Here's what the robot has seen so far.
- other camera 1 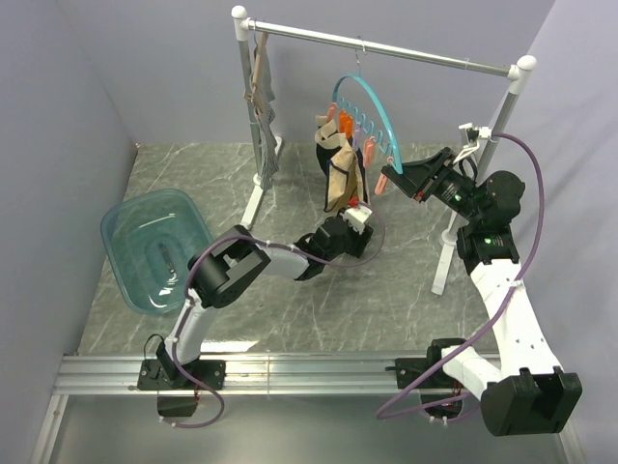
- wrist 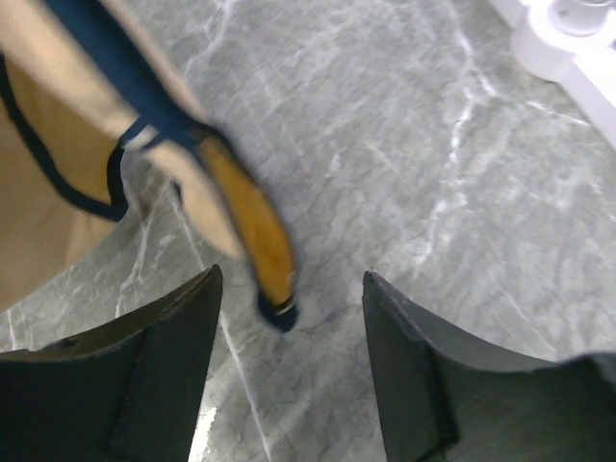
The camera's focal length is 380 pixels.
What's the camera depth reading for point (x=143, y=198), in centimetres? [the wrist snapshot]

21.7 cm

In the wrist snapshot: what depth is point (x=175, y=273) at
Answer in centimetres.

20.0 cm

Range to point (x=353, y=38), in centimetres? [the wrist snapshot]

26.9 cm

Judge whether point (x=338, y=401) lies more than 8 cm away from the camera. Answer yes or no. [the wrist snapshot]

yes

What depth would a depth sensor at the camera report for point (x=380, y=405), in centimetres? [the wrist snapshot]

11.3 cm

